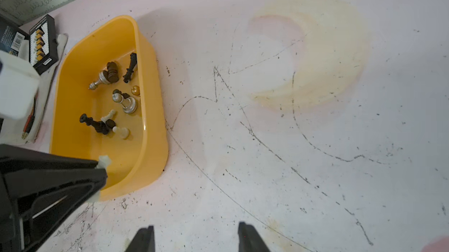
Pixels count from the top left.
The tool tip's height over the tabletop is 170 mm.
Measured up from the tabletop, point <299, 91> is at 0 mm.
